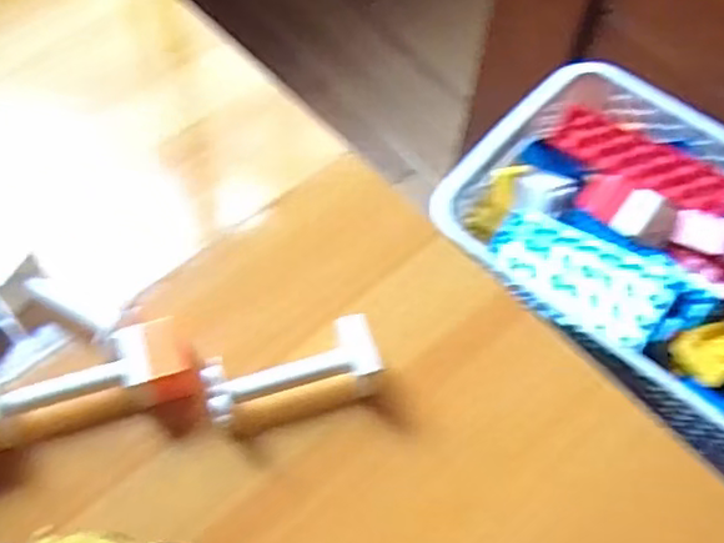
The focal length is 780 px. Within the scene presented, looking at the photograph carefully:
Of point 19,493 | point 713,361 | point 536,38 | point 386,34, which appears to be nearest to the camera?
point 19,493

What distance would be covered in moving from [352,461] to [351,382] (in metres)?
0.04

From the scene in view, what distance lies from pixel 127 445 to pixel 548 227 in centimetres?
33.9

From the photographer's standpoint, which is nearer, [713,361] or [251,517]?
[251,517]

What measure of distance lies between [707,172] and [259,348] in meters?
0.35

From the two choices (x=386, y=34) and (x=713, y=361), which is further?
(x=386, y=34)

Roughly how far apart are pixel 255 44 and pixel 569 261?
793 mm

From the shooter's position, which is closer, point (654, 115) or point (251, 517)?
point (251, 517)

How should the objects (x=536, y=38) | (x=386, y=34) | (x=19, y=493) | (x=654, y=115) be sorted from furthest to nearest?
(x=386, y=34) > (x=536, y=38) > (x=654, y=115) > (x=19, y=493)

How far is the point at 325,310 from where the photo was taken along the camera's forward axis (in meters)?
0.44

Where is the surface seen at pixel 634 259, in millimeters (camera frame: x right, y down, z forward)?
(183, -9, 548)

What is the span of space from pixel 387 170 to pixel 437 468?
76.2cm

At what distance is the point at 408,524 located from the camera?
1.250 ft

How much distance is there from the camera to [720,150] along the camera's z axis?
1.984 ft

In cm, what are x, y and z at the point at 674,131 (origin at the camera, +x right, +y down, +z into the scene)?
(23.7, -10.7, 61.8)

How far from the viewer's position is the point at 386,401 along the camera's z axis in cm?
40.8

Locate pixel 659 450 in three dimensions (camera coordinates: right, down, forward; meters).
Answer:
(0.141, 0.085, 0.393)

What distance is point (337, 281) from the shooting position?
0.45 metres

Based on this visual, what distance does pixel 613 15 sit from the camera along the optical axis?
72.6cm

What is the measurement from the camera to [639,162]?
1.907 ft

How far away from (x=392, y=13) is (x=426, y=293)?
37.46 inches

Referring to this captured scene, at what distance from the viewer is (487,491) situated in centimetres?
38.9

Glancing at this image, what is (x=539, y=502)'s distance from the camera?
38.6cm
